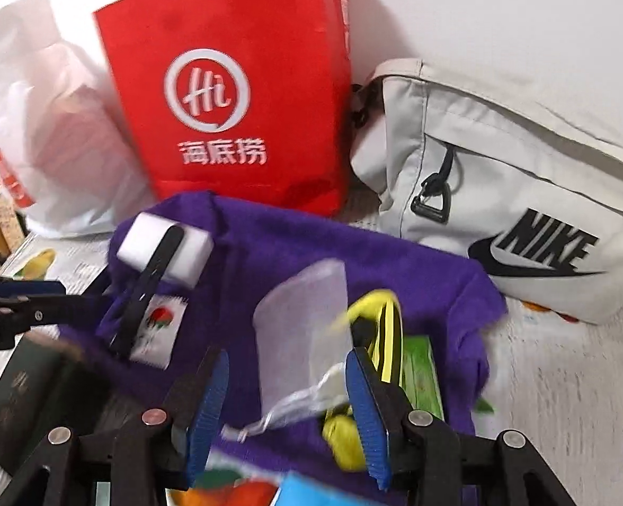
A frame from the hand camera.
The surface at (95,50) is at a depth of 13.1 inches.
The nearer to the camera, of the surface at (434,406) and the surface at (534,206), is the surface at (434,406).
In terms of distance to the camera, between the surface at (260,340) and the surface at (107,196) the larger belongs to the surface at (107,196).
